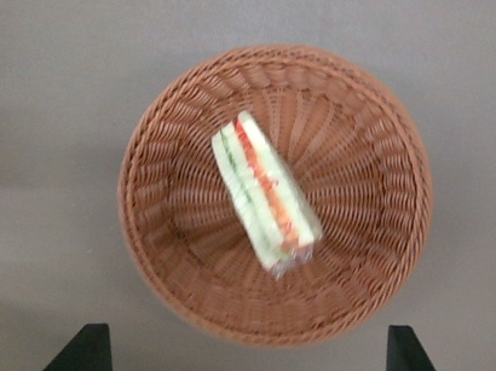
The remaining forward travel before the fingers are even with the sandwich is 23 cm.
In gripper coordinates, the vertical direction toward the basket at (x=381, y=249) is down.
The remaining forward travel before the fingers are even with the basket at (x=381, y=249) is 31 cm.
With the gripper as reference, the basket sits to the right.
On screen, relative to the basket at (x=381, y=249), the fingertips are lower.
